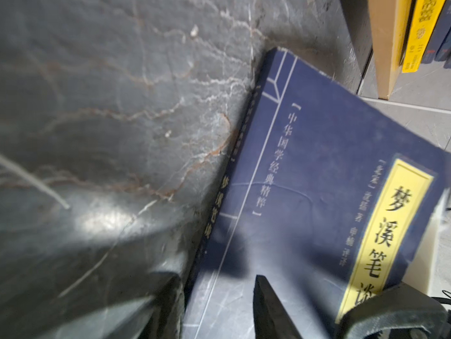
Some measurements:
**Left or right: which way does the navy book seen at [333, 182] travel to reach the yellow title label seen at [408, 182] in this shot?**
right

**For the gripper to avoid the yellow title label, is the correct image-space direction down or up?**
down

